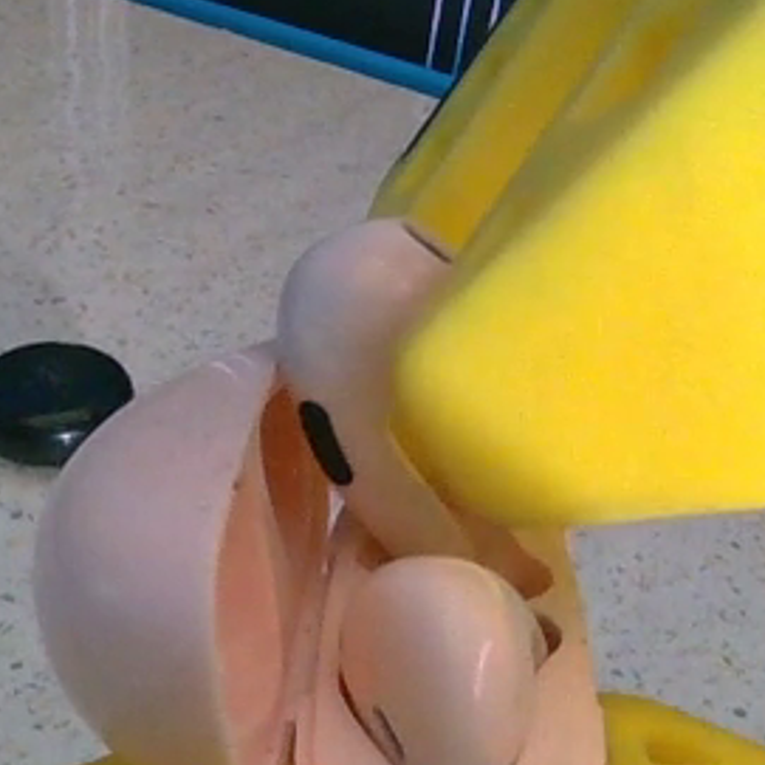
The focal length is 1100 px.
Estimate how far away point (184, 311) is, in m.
0.41
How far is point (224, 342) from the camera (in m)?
0.40
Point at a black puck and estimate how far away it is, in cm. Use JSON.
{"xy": [40, 396], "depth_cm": 32.9}
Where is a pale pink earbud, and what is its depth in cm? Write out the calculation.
Pixel: (444, 650)
Opposite edges: (340, 674), (534, 674)
Size in the image = 534 - 340 = 194 px
Physical size ~ 1.2 cm
Distance from the camera = focal length * physical size / size in the image = 1100 * 1.2 / 194 = 6.8 cm
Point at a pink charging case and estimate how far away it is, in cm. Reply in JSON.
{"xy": [193, 582], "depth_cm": 6.2}
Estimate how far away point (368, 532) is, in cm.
8.7
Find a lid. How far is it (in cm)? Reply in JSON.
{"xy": [187, 517], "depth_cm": 6.5}
